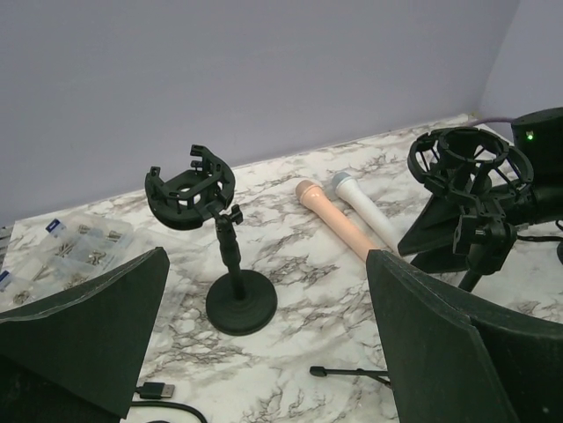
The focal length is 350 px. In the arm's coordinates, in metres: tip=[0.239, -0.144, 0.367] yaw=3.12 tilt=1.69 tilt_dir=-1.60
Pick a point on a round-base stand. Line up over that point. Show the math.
Round-base stand: pixel (237, 317)
Spot straight below the gripper: below the image
Offset right in the image ≈ -0.067 m
Offset up in the image ≈ 0.166 m
Image right, in the arm's axes = (cos(yaw), sin(yaw)) = (cos(3.12), sin(3.12)) = (-1.000, 0.022)
Image up, in the arm's axes = (-sin(yaw), cos(yaw)) = (-0.022, -1.000)
Move = offset right × image right + offset up × image up = -0.067 × (-1.000, 0.022) + 0.166 × (-0.022, -1.000) = (0.063, -0.167) m
Target = tip + move = (0.239, -0.144) + (0.063, -0.167) = (0.302, -0.311) m
Length of the move = √(0.063² + (-0.167)²) = 0.178 m
Already lined up (within 0.02 m)? 0.178 ≥ 0.02, so no
